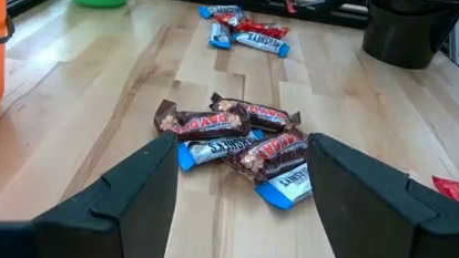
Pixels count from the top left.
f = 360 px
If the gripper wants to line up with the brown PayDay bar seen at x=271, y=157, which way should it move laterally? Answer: right
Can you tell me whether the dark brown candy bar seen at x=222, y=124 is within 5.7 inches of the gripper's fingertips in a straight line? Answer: no
